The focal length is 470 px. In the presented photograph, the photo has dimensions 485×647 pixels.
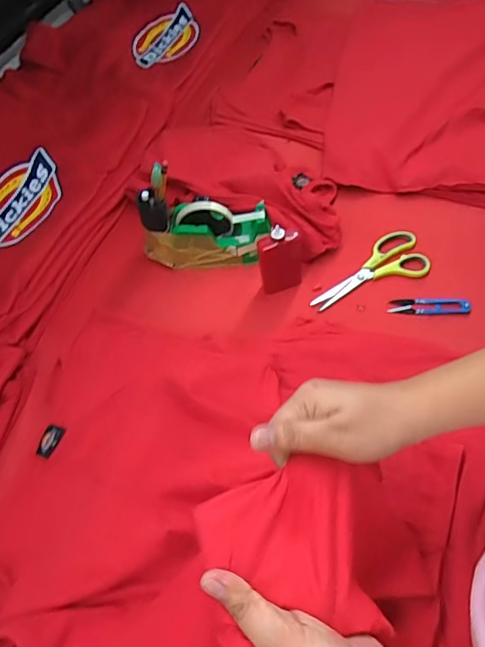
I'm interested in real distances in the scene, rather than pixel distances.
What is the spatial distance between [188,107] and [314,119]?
234mm

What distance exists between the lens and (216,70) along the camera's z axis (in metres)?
0.932

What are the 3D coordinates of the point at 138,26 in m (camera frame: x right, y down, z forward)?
(-0.241, -0.684, 1.075)

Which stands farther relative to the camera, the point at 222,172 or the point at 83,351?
the point at 222,172

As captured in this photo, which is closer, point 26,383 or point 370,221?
point 26,383

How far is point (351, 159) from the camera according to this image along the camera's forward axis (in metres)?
0.771

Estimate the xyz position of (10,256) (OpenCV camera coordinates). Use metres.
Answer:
(-0.357, -0.102, 0.716)

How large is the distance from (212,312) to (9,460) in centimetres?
31.7

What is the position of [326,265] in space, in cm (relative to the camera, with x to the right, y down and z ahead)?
(12.4, -8.6, 68.8)

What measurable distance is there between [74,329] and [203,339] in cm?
18.9

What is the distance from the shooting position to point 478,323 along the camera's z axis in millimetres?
616

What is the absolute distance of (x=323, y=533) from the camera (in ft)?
1.090

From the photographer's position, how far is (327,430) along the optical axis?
1.133ft

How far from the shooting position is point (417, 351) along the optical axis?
0.599 m

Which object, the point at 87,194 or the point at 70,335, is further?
the point at 87,194

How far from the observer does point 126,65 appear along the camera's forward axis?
95.6cm

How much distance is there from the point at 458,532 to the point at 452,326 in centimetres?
26.1

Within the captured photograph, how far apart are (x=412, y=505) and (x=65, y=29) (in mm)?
1122

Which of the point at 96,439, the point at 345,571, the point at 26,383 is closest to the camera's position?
the point at 345,571

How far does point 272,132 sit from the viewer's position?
845 millimetres

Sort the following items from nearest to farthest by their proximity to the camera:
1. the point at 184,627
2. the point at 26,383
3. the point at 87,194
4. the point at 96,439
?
the point at 184,627 → the point at 96,439 → the point at 26,383 → the point at 87,194

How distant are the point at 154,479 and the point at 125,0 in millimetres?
1115

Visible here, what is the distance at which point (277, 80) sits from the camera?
3.205 feet
